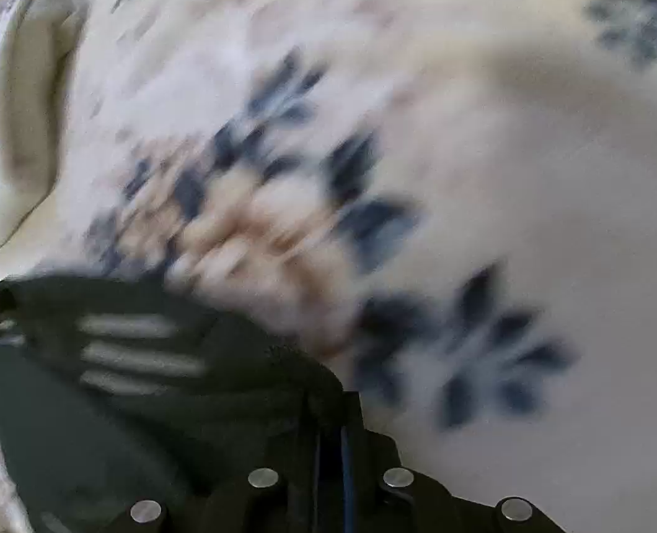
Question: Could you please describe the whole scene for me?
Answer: The view looks down on a pale, soft-looking fabric surface printed with a peach-toned flower and dark blue-grey leaves. At the lower left is a dark cloth item with a few lighter stripes, next to black gripper parts with round silver fasteners along the bottom edge. A cream-coloured, cushion-like shape is partly visible at the upper left.

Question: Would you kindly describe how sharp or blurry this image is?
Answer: Quite blurry and soft overall

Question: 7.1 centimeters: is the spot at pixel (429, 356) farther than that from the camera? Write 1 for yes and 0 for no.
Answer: 1

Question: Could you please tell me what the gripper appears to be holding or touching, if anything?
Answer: A dark piece of fabric

